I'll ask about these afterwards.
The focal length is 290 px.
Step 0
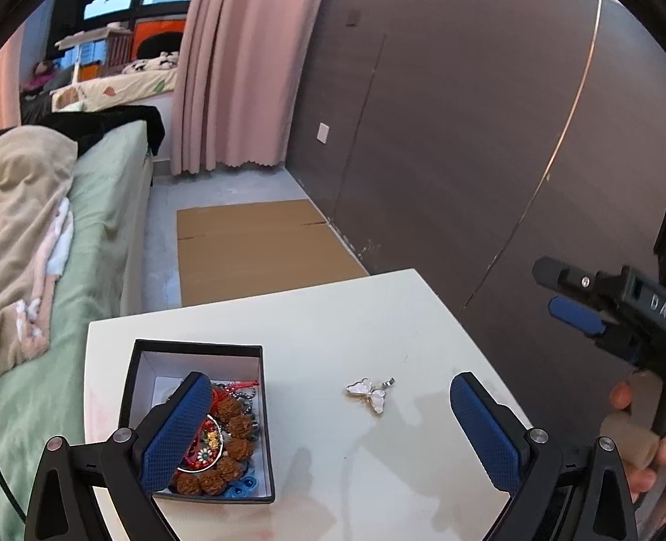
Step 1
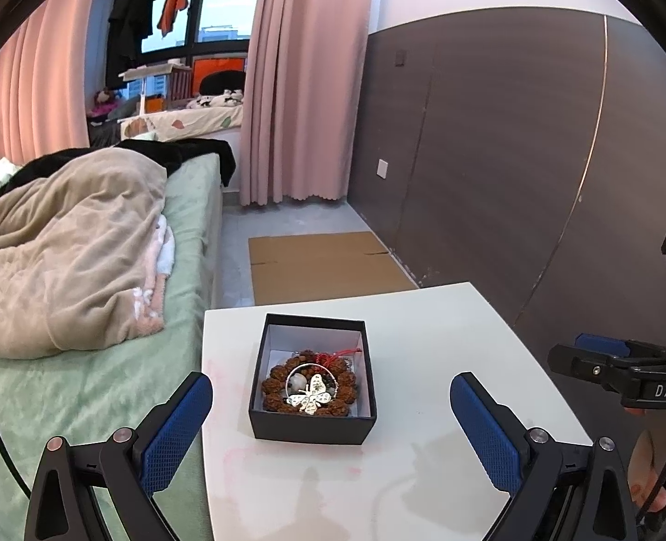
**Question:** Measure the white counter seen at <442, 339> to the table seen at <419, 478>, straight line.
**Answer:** About 19.7 centimetres

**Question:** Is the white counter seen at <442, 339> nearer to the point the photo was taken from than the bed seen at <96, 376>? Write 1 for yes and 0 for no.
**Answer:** 0

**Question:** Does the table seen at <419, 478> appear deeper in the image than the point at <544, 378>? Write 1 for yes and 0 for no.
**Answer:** 0

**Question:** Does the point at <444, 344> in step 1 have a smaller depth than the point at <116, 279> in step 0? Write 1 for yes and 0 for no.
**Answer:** 1

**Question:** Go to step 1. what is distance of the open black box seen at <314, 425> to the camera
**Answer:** About 20.7 centimetres

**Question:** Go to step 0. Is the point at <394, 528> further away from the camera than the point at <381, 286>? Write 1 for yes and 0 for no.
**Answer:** 0

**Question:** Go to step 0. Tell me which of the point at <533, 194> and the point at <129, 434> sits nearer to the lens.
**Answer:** The point at <129, 434>

